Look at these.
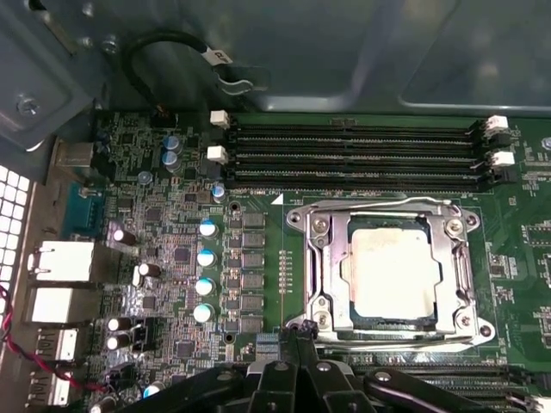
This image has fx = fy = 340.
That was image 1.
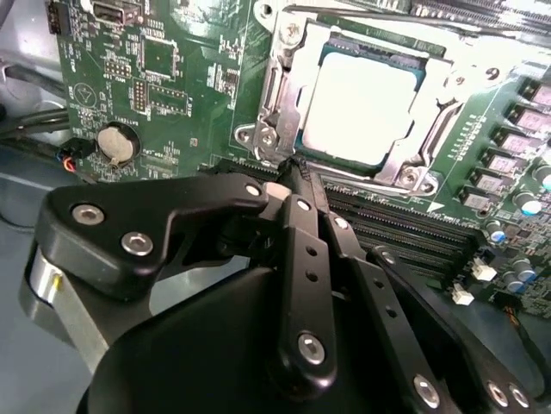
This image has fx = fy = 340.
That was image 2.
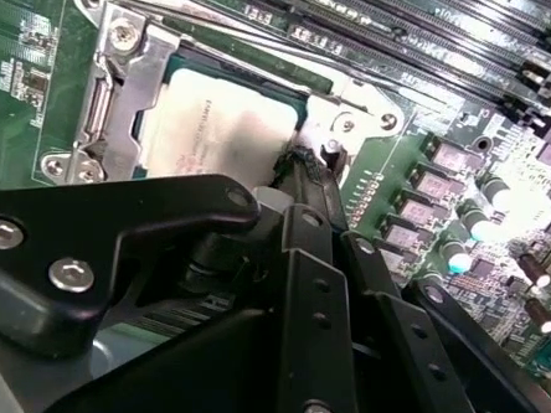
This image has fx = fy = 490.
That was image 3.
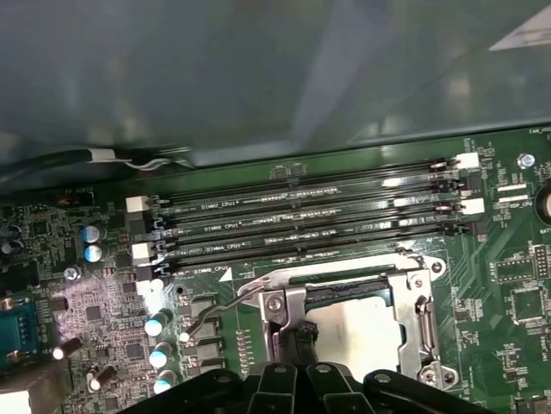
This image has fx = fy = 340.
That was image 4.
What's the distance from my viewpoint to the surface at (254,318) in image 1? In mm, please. 165 mm
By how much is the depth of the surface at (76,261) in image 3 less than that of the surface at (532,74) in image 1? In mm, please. 91 mm
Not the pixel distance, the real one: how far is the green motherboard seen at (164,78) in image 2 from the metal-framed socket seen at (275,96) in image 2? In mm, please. 55 mm
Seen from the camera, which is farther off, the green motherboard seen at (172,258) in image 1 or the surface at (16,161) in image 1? The green motherboard seen at (172,258) in image 1
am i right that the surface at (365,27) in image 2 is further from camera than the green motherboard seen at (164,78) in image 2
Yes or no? No
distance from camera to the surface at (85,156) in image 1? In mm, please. 163 mm
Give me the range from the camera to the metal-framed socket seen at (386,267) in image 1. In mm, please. 169 mm
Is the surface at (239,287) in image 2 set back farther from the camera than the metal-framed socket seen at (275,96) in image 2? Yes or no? No
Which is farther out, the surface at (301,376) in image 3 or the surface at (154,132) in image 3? The surface at (154,132) in image 3
